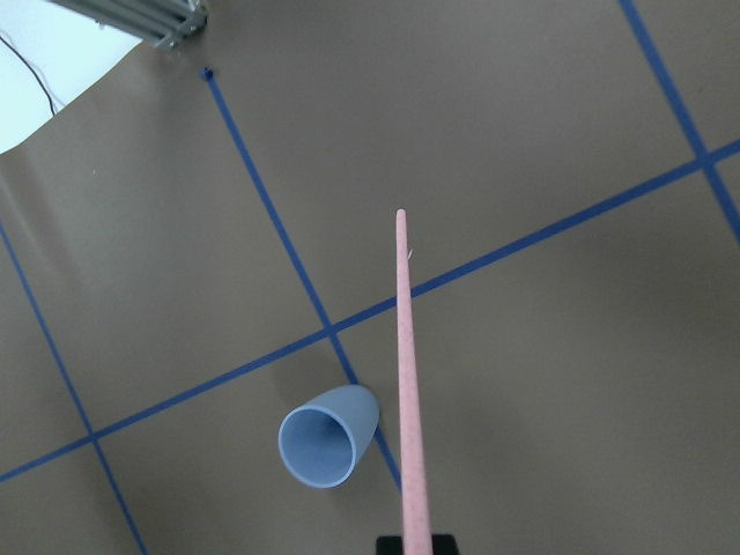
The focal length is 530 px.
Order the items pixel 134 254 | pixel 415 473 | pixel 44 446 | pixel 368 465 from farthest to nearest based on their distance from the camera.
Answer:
pixel 44 446 > pixel 134 254 > pixel 368 465 > pixel 415 473

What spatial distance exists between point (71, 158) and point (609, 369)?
2.236ft

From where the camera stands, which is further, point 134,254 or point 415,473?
point 134,254

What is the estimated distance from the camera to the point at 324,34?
21.76 inches

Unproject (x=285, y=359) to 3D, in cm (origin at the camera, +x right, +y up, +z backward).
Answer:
(-9.9, -9.6, -61.5)

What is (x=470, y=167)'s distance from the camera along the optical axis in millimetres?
518

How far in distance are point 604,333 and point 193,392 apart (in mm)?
478

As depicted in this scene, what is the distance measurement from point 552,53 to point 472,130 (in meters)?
0.10

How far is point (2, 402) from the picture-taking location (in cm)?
78.8

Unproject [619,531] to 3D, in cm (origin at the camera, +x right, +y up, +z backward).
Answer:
(23.7, -24.5, -51.0)

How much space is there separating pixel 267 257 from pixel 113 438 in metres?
0.35

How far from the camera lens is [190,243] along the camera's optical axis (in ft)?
2.10

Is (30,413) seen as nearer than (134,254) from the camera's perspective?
No

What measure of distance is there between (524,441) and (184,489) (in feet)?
1.44

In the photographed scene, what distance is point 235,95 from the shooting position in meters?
0.60

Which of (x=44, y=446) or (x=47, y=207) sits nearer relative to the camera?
(x=47, y=207)

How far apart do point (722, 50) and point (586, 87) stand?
4.16 inches

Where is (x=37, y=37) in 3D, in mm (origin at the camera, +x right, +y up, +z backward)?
(-431, 308, -686)

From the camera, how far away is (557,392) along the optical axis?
515 millimetres

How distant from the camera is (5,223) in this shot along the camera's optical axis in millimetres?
743

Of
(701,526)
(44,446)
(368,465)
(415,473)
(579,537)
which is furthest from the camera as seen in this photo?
(44,446)

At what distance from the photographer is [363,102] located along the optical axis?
0.55 m

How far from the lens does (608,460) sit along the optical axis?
50.6cm
